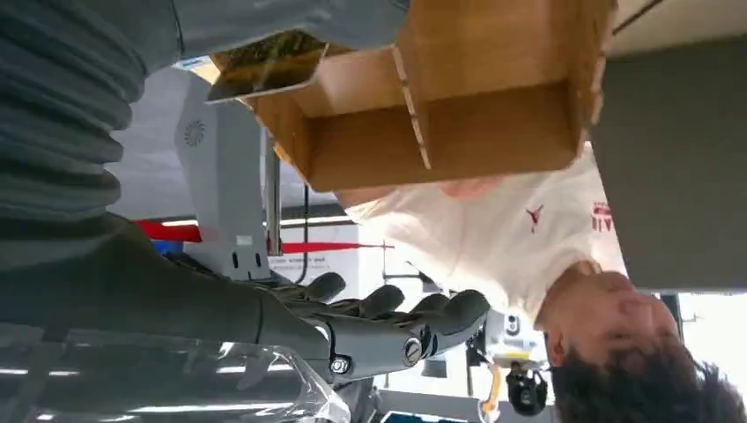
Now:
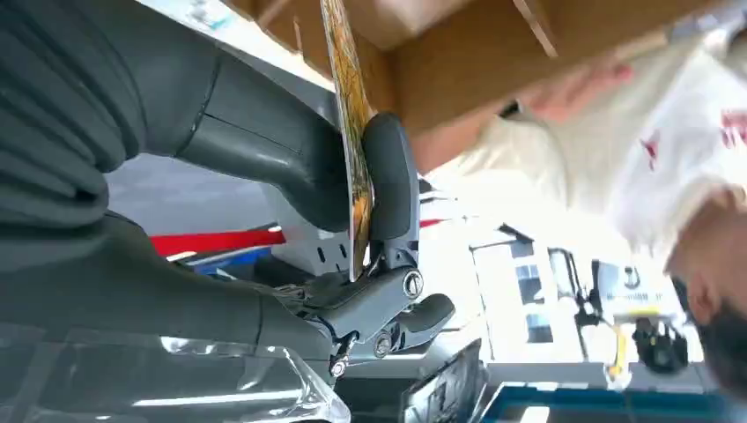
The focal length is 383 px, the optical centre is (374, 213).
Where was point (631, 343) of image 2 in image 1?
[504, 383]
